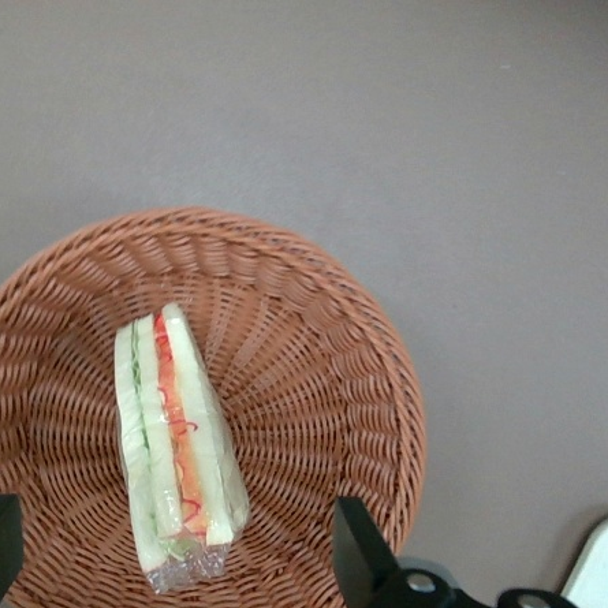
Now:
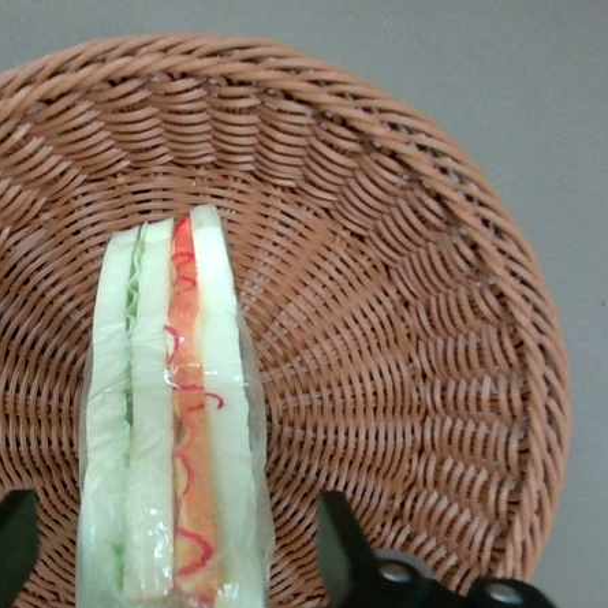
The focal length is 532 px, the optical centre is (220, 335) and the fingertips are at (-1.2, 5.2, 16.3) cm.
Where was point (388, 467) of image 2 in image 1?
[328, 444]
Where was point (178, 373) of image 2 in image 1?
[169, 414]
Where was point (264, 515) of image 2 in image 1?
[236, 486]
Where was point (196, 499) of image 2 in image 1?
[188, 482]
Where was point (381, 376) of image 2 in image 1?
[309, 385]
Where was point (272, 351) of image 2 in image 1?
[234, 383]
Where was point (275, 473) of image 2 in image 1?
[252, 461]
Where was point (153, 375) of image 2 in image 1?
[155, 418]
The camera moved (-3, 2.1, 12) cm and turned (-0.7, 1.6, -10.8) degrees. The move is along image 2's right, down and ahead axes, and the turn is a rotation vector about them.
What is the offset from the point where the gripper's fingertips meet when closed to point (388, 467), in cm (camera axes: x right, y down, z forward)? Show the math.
Same point in image 1: (328, 444)
Lens distortion: small
Without the rotation = (328, 444) rotated by (0.7, -1.6, 10.8) degrees = (291, 454)
Disparity in x = 291 − 388 = -97 px
Pixels from centre = 291 − 220 = 71 px
Depth = (focal length × move right − pixels from centre × move ahead) ÷ disparity = (532 × (-3) − 71 × 12) ÷ (-97) = (-1596 − 852) ÷ (-97) = -2448 ÷ (-97) = 25.2 cm
Right of the camera = (x − centre x) × depth ÷ focal length = (388 − 220) × 25.2 ÷ 532 = 8.0 cm
Down from the camera = (y − centre y) × depth ÷ focal length = (467 − 335) × 25.2 ÷ 532 = 6.3 cm
Offset = (right, down, depth) − fingertips = (8.0, 6.3, 25.2) − (-1.2, 5.2, 16.3) = (9.2, 1.1, 8.9) cm
Between the fingers? no
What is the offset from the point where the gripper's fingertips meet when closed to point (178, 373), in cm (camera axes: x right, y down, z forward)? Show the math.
Same point in image 1: (169, 414)
Lens distortion: small, but there's too little parallax to triangulate reliably
Estimated depth ≈ 16.2 cm
Right of the camera = (x − centre x) × depth ÷ focal length = (178 − 220) × 16.2 ÷ 532 = -1.3 cm
Down from the camera = (y − centre y) × depth ÷ focal length = (373 − 335) × 16.2 ÷ 532 = 1.2 cm
Offset = (right, down, depth) − fingertips = (-1.3, 1.2, 16.2) − (-1.2, 5.2, 16.3) = (-0.1, -4.0, -0.1) cm
Between the fingers? no
